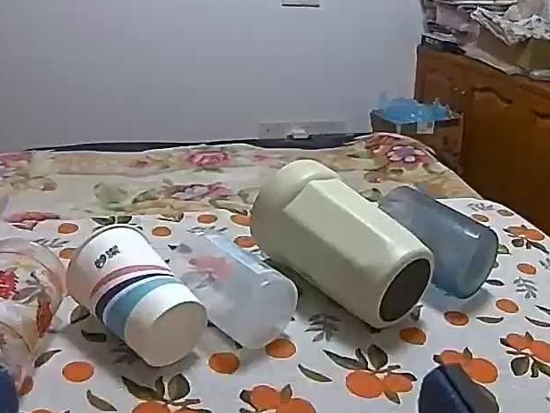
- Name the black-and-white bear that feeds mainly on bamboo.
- Giant panda
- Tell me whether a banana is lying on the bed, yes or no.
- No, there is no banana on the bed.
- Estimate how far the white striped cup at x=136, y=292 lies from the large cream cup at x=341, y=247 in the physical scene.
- The straight-line distance between the large cream cup at x=341, y=247 and the white striped cup at x=136, y=292 is 0.147 metres.
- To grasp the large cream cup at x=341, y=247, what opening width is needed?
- The width across the large cream cup at x=341, y=247 works out to 0.076 metres.
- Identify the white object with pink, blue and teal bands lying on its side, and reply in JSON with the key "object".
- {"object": "cup"}
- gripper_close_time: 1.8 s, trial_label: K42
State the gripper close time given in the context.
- 1.8 s
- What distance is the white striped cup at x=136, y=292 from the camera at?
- Measured from the camera, the white striped cup at x=136, y=292 is 0.336 metres away.
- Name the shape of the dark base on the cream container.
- Round
